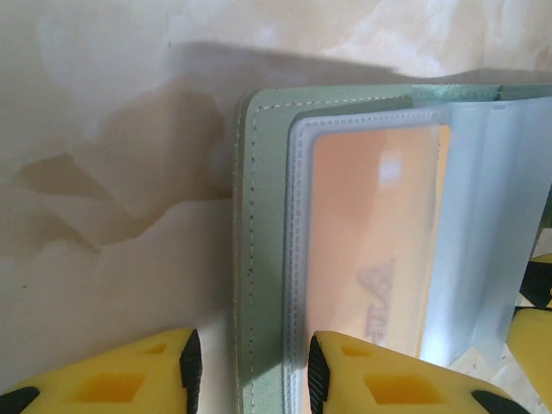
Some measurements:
How far is the point at [291, 207] from where the picture was taken? In cm, please.

8.6

The point at [83, 376] is how far from the camera? In cm, please.

6.7

If you stretched a string from the point at [291, 207] straight to the point at [131, 364], how long would it be? In cm, please.

4.4

How far does the camera sit from the point at [60, 193]? In cm, please.

7.0

In this picture, how far from the camera is the point at [132, 273]? In cm, please.

8.2

What's the camera's distance to the point at [22, 342]? In cm, please.

7.3

